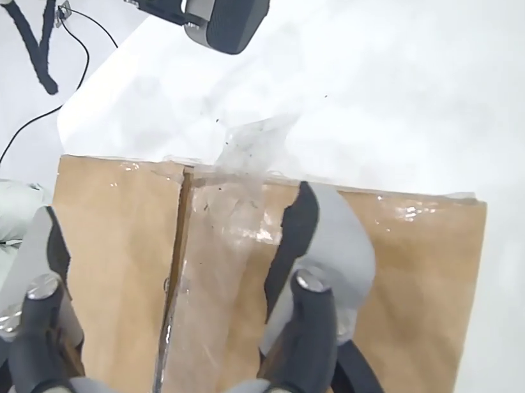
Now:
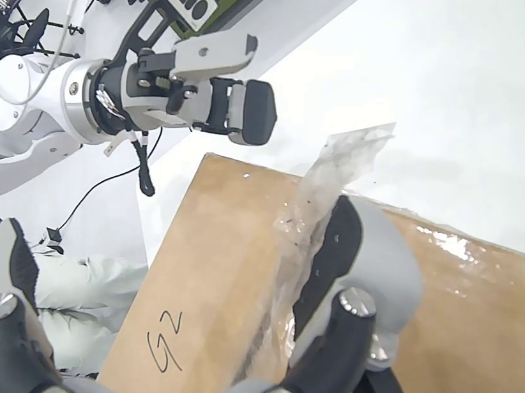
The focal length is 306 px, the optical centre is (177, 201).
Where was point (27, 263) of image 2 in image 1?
on the gripper
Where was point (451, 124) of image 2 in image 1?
[414, 24]
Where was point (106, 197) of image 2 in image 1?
[35, 141]
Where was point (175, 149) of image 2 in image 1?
[98, 74]
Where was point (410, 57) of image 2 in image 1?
out of view
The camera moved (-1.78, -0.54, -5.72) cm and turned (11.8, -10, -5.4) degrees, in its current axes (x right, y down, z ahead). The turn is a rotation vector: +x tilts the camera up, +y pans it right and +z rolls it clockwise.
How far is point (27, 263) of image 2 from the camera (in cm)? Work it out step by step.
In image 1: it moves with the camera, so can't triangulate
Estimated depth ~ 10.1 cm
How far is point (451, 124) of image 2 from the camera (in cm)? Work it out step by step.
In image 1: (414, 24)
Lens distortion: too large to triangulate
Estimated depth ~ 28.8 cm
